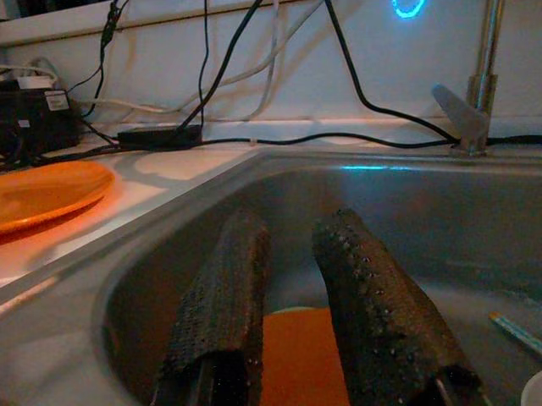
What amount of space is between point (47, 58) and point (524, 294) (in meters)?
0.88

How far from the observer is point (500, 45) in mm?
388

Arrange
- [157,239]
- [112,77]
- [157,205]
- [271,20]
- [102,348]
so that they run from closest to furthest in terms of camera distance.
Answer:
[102,348] < [157,239] < [157,205] < [271,20] < [112,77]

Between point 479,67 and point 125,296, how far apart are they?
0.42m

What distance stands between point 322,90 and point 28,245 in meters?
0.40

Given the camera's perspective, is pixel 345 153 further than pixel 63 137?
No

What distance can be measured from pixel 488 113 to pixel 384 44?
0.497ft

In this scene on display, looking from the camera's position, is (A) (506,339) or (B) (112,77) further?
(B) (112,77)

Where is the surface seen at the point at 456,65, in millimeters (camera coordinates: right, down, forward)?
(231, -165, 404)

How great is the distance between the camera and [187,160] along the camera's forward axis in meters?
0.48

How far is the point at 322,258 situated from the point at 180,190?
0.29 m

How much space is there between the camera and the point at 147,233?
264 mm

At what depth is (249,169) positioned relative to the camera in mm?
418

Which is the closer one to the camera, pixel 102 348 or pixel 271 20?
pixel 102 348

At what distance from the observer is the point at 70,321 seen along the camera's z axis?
16.9cm

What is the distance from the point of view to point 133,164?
486 mm

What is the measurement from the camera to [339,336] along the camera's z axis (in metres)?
0.07

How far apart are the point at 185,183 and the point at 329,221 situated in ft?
1.03

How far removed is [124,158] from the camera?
52.5cm

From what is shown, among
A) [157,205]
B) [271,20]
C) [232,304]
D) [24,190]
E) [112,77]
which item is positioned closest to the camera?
[232,304]

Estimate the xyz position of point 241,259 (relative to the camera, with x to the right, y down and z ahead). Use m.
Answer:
(-0.005, 0.013, 0.072)

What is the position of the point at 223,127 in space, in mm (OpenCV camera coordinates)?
(-72, -122, 560)

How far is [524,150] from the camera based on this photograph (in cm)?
39.2
